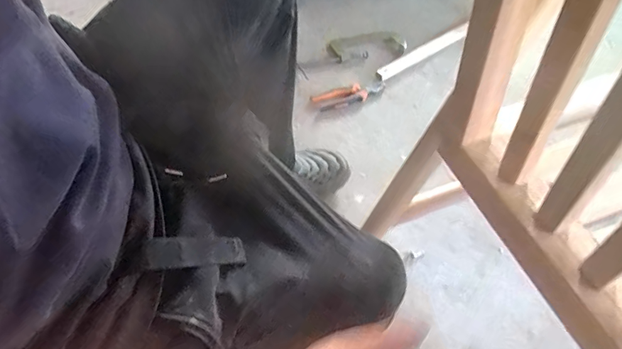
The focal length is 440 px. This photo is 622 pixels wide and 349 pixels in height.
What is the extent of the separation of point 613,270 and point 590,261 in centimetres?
2.3

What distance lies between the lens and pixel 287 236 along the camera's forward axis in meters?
0.500

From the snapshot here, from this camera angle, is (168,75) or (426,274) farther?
(426,274)

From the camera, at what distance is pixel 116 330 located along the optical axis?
40.1 centimetres

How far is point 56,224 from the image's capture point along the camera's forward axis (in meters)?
0.319

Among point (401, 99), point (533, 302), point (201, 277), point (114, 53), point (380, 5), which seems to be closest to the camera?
point (201, 277)

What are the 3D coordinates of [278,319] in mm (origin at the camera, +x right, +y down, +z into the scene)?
(-35, 153, 458)

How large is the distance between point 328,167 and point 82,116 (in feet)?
1.774

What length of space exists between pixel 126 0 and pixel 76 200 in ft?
0.821

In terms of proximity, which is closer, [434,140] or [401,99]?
[434,140]

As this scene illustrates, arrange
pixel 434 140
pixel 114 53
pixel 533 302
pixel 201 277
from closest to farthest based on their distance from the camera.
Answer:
pixel 201 277
pixel 114 53
pixel 434 140
pixel 533 302

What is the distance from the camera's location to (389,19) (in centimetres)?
113.1

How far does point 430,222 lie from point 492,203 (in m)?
0.351

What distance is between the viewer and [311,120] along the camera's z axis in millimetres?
1003

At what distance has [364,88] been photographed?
3.419 feet

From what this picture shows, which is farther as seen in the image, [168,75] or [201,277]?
[168,75]

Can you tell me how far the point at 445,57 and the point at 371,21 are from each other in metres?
0.241

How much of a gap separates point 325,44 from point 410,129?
0.341m

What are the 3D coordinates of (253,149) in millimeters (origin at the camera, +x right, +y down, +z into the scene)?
(-68, -29, 515)

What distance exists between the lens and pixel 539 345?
2.316ft

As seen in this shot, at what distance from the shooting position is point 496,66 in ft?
1.485

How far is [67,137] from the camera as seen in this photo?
1.073 ft

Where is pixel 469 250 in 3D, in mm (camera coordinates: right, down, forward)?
(296, 141, 812)
